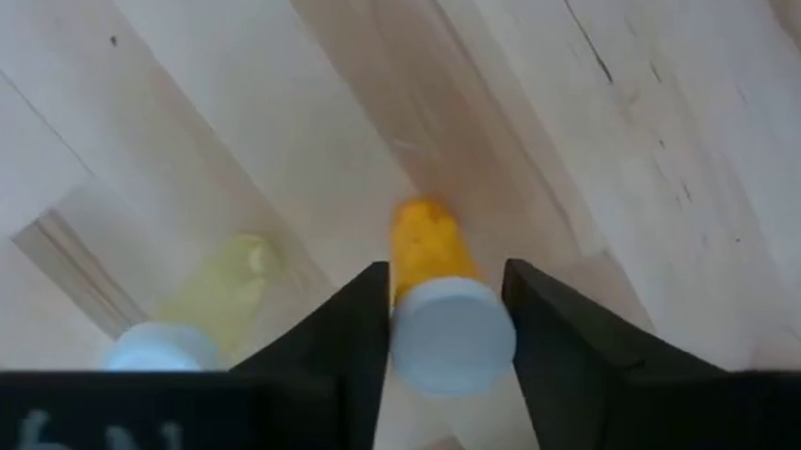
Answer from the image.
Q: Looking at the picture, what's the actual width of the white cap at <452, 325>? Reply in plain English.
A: Roughly 2.5 centimetres.
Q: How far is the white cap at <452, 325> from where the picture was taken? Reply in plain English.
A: The camera is 8.9 centimetres from the white cap at <452, 325>.
